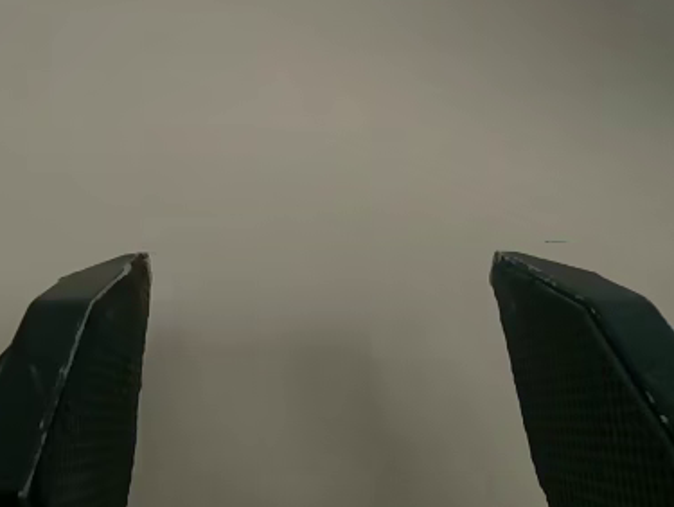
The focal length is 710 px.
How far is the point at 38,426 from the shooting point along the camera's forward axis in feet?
0.199

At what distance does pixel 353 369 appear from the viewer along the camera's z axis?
4.45 inches

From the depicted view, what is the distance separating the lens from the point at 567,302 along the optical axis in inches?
3.22

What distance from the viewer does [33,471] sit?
5.8 cm

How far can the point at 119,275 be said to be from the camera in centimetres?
8.4

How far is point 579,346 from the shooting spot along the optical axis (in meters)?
0.079

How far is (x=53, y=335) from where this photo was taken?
0.227 ft

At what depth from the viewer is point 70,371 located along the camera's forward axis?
0.217 feet
